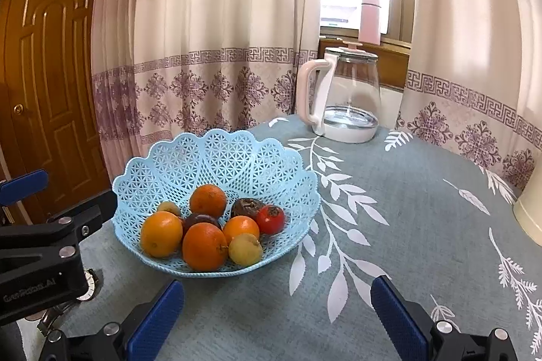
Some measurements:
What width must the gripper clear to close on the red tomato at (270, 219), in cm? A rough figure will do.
Just about 3 cm.
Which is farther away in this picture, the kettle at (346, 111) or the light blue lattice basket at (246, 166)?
The kettle.
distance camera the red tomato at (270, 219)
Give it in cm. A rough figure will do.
It's about 22 cm away.
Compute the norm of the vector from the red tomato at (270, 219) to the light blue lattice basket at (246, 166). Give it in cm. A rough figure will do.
That's roughly 11 cm.
